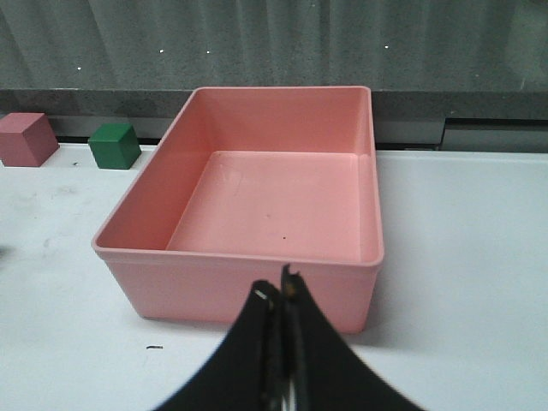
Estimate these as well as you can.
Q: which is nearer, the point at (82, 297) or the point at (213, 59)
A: The point at (82, 297) is closer.
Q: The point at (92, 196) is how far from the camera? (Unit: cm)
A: The depth is 57.9 centimetres.
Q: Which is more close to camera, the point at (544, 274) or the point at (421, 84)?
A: Should be the point at (544, 274).
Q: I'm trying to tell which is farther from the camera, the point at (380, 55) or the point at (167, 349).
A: It's the point at (380, 55).
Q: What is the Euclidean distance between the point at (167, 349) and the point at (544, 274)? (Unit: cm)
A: Just about 37.3 centimetres.
